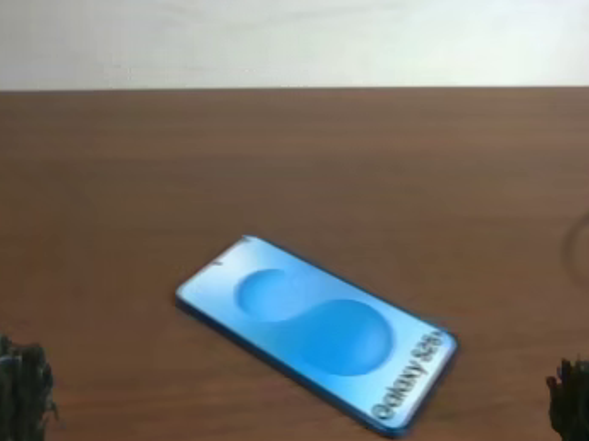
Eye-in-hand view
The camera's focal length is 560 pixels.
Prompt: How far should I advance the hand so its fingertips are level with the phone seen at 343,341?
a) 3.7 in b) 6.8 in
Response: b

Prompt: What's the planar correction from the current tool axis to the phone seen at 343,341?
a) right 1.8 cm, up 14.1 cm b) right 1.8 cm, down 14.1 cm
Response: b

